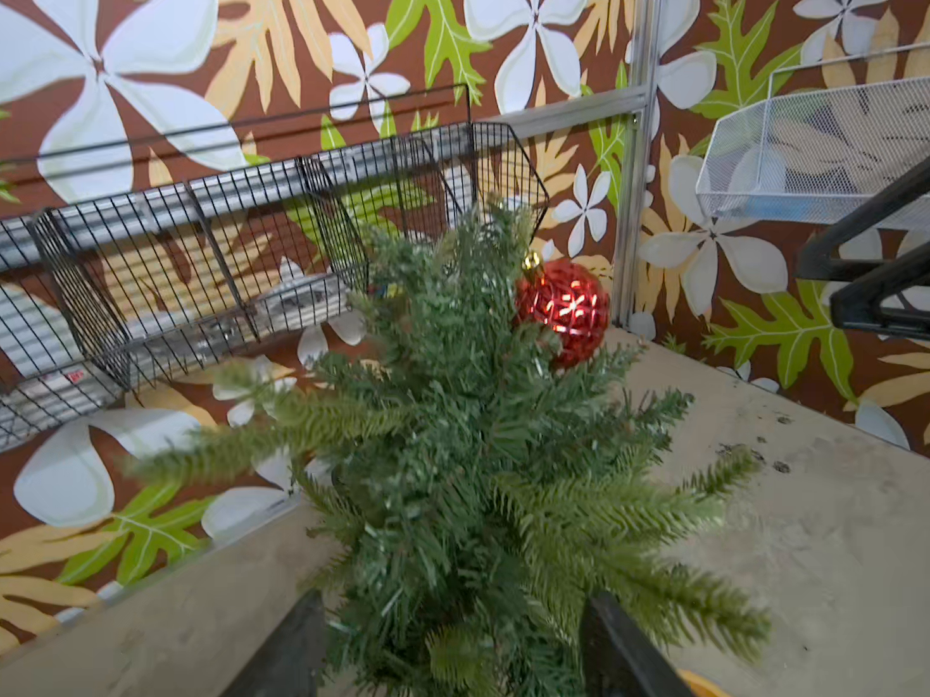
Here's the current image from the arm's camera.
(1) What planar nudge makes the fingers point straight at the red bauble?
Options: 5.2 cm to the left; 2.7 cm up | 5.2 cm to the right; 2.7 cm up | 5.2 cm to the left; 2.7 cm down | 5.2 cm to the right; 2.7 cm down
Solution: 5.2 cm to the right; 2.7 cm up
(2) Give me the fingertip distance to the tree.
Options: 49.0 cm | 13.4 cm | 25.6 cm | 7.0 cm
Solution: 13.4 cm
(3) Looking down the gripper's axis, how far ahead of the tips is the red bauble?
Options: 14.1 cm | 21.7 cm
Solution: 14.1 cm
